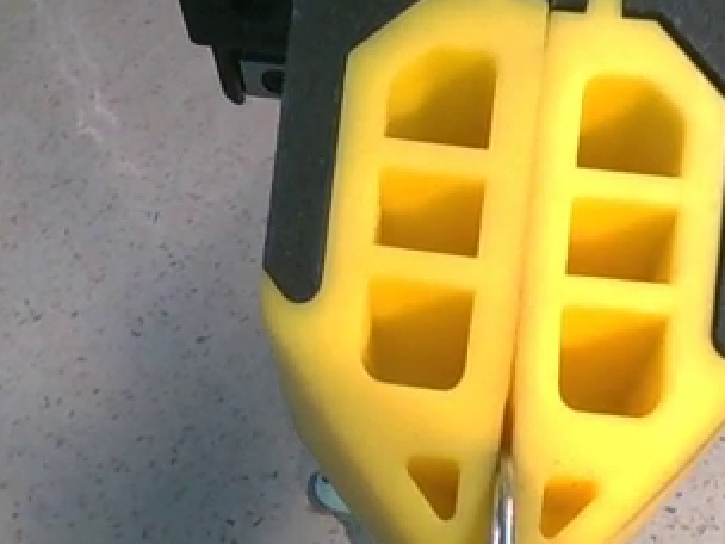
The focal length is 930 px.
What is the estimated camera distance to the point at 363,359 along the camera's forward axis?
91mm

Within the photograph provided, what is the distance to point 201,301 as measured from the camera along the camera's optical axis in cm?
43.9

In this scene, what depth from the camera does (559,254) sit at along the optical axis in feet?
0.293

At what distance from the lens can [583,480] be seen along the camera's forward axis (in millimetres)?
86

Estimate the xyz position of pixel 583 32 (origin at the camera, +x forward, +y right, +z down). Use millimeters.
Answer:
(93, 22, -24)

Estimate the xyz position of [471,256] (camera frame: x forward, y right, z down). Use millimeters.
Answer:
(99, 12, -2)

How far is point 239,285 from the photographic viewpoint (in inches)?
17.45

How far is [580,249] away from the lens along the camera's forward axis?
0.315 ft

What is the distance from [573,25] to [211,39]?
0.066m

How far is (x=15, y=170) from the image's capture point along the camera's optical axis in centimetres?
54.9

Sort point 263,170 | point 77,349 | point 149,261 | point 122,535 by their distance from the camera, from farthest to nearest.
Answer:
point 263,170 > point 149,261 > point 77,349 > point 122,535

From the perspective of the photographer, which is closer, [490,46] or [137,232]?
[490,46]

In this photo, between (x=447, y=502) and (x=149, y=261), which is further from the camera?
(x=149, y=261)

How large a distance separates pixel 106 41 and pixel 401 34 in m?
0.606

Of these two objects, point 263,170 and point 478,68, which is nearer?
point 478,68

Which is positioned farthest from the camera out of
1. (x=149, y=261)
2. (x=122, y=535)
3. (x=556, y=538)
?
(x=149, y=261)

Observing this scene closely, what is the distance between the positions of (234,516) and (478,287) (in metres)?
0.275

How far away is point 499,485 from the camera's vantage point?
86mm

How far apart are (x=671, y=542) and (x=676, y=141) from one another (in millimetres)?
248

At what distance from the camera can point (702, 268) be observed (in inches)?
3.46

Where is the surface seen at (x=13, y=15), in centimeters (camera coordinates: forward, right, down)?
(71.3, -25.0, -18.5)

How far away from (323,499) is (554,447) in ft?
0.856
